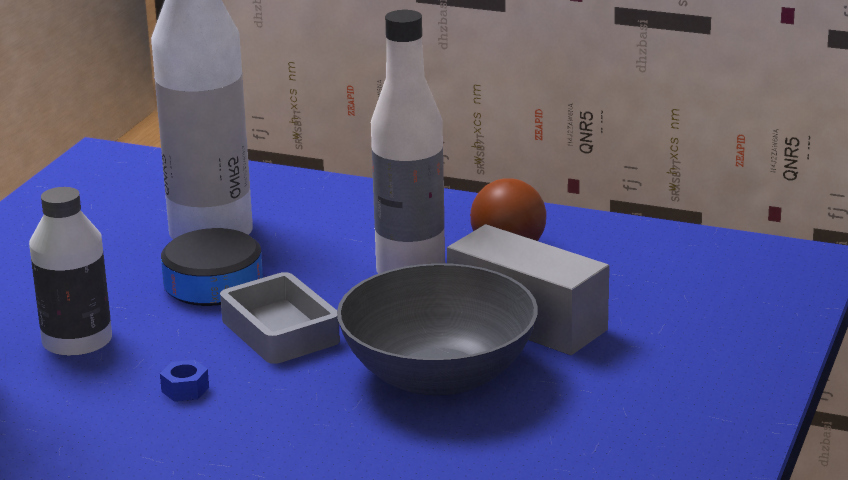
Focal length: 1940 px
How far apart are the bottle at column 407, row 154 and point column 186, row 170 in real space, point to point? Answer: Around 0.22 m.
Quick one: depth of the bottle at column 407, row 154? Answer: Around 1.60 m.
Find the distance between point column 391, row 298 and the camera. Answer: Around 1.55 m.
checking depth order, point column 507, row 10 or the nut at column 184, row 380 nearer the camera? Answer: The nut at column 184, row 380.
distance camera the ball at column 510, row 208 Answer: Around 1.66 m.
